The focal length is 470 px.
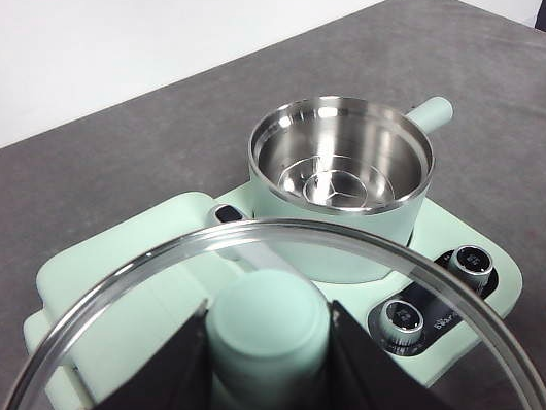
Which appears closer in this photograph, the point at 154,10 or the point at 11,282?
the point at 11,282

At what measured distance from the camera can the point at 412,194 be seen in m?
0.356

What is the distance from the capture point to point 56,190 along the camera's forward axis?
1.889 feet

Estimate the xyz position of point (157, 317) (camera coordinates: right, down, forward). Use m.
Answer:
(-0.086, 0.084, 0.348)

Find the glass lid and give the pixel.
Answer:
(271, 320)

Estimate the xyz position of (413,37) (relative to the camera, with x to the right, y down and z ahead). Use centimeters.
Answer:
(25.2, -30.1, 84.9)

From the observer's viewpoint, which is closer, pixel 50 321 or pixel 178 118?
pixel 50 321

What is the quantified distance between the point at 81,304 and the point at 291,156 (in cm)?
30.5

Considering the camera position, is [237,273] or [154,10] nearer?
[237,273]

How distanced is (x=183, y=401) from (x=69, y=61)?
0.646m

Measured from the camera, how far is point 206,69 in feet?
2.553

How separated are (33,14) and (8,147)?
0.594 feet

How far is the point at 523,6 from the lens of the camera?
1.352 metres

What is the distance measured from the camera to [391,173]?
44.1cm

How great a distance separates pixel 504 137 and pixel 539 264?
22.0 centimetres

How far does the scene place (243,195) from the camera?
1.519 feet

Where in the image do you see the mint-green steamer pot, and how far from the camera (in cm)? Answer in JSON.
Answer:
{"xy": [337, 191], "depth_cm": 44.5}

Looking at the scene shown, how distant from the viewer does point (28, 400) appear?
146mm

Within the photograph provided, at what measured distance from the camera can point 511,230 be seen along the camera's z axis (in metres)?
0.522
